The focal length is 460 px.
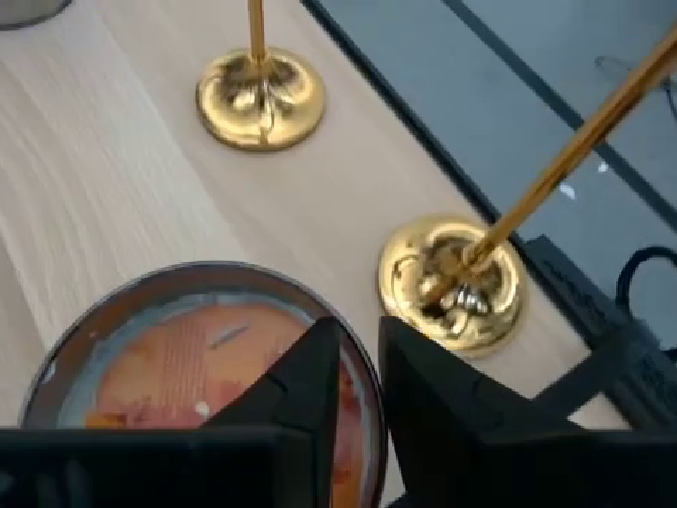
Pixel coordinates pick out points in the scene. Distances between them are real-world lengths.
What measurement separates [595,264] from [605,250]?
6.4cm

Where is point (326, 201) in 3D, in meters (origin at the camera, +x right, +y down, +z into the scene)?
(-0.006, -0.025, 0.215)

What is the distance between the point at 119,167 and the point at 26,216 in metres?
0.05

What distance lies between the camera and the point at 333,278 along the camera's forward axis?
200 millimetres

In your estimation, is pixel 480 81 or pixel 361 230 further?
pixel 480 81

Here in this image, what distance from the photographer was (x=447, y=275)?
19.1 cm

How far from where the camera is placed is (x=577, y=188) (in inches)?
58.16

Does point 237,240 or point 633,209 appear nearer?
point 237,240

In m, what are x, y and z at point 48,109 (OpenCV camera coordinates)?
(-0.146, -0.073, 0.220)

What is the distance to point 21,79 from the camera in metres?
0.23

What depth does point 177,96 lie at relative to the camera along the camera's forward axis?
0.23 m

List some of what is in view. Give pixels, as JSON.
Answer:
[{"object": "orange candle tin", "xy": [185, 373]}]

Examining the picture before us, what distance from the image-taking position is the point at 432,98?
5.214 feet

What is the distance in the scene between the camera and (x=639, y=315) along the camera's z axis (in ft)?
4.19

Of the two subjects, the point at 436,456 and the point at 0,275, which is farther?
the point at 0,275

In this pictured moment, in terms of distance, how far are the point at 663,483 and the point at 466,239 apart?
172mm

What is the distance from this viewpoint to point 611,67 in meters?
1.74

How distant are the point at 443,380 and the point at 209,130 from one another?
18.8 cm
